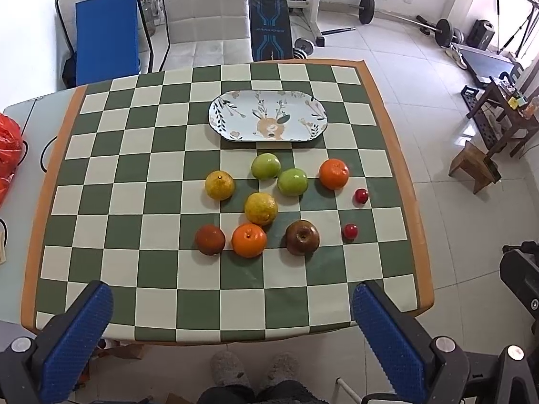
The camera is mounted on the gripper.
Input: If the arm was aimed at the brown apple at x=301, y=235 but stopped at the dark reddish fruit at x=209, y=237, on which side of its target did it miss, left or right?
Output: Left
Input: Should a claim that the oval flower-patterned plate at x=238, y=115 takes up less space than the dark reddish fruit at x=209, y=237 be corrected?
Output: Yes
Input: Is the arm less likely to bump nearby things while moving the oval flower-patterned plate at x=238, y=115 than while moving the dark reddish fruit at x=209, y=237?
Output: No
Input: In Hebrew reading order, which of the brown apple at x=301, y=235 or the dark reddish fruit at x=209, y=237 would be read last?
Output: The dark reddish fruit
